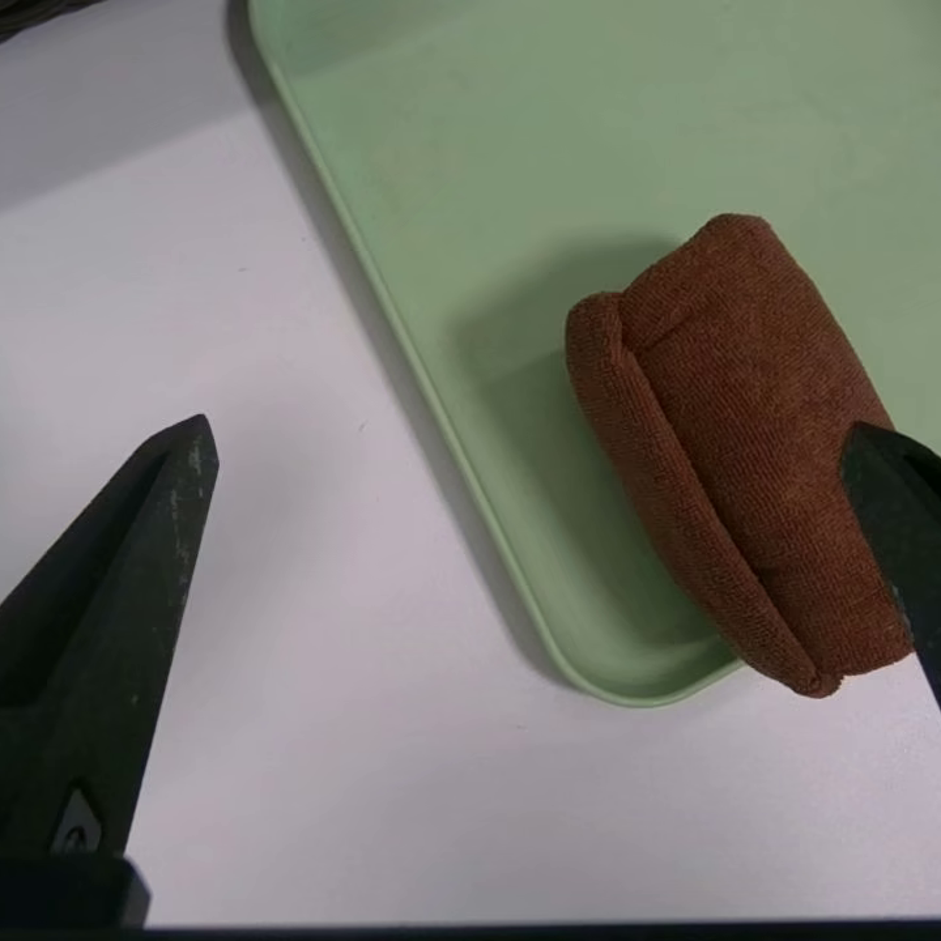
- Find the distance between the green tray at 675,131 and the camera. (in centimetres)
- Approx. 28.6 centimetres.
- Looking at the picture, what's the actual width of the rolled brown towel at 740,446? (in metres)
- Approx. 0.072 metres.
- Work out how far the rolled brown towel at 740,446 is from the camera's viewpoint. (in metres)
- Approx. 0.216 metres.
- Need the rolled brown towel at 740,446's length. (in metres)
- Approx. 0.120 metres.
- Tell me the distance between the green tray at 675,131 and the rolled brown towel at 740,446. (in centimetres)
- Approx. 13.0 centimetres.
